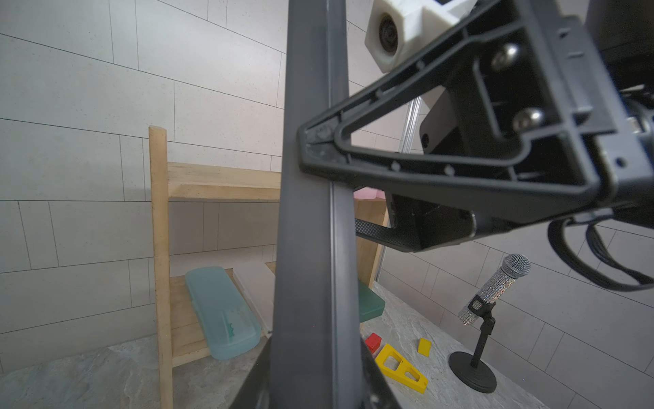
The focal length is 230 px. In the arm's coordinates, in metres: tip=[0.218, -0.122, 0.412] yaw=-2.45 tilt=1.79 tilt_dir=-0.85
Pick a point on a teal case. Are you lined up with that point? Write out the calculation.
Teal case: at (220, 311)
Spot straight below the gripper: (318, 344)
Gap right in the picture ≈ -0.129 m
Gap up in the picture ≈ 0.231 m
Picture right, in the arm's axes = (cos(yaw), sin(yaw)) = (cos(-2.45), sin(-2.45)) = (-0.770, -0.638)
Picture up, in the arm's axes = (-sin(yaw), cos(yaw)) = (0.638, -0.770)
Move = gap right * picture right + gap up * picture up = -0.129 * (-0.770, -0.638) + 0.231 * (0.638, -0.770) = (0.247, -0.096) m
Target = tip + move = (0.218, -0.122) + (0.247, -0.096) = (0.465, -0.218) m
Distance to move = sqrt(0.247^2 + (-0.096)^2) = 0.265 m
Lined up (within 0.02 m)? 0.265 >= 0.02, so no
